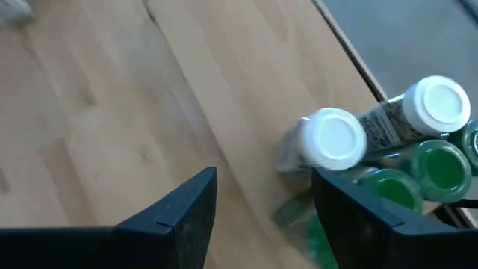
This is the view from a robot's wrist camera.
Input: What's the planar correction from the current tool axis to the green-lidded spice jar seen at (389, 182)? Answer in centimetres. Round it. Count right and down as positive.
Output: [9, 3]
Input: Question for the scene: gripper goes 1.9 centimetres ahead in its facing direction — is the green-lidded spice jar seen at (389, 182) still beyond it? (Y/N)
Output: Y
